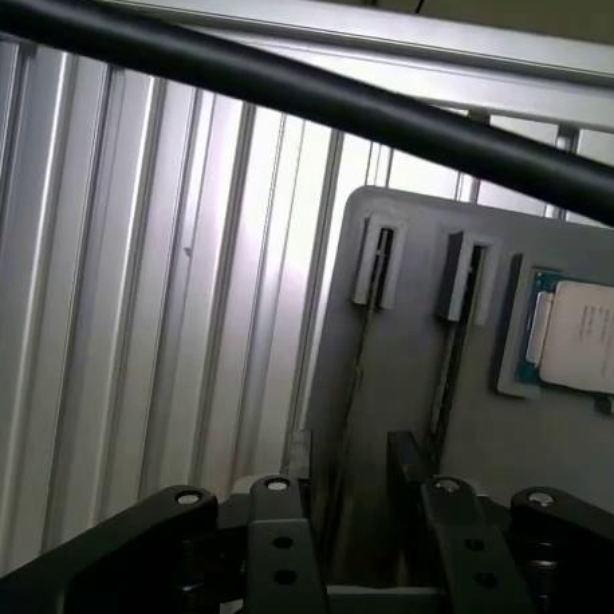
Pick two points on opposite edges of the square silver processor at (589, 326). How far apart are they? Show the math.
True size: about 4.3 cm
Edges: (579, 390), (597, 284)
Apparent size = sqrt((597 - 579)^2 + (390 - 284)^2) = 108 px
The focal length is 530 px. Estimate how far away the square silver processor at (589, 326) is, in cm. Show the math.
Depth = focal length * true size / apparent size = 530 * 4.3 / 108 = 21.1 cm
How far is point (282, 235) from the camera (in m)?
0.23
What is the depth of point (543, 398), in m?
0.22
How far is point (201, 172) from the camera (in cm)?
22.9
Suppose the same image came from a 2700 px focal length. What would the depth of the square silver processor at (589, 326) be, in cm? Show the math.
Depth = focal length * true size / apparent size = 2700 * 4.3 / 108 = 107.5 cm
